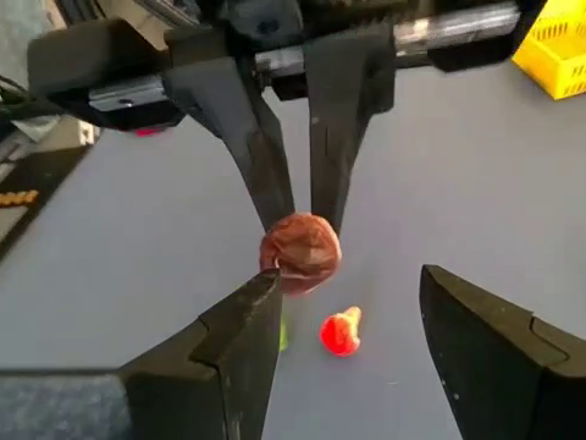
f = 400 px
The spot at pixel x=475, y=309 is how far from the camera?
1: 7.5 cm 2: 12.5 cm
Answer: 1
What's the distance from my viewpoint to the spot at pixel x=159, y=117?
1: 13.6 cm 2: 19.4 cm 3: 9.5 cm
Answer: 2
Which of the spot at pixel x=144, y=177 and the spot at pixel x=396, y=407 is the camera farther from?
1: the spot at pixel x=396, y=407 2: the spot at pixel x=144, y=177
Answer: 2
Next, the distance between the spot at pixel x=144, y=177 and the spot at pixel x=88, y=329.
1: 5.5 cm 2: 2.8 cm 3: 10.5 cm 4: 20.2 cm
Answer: 4
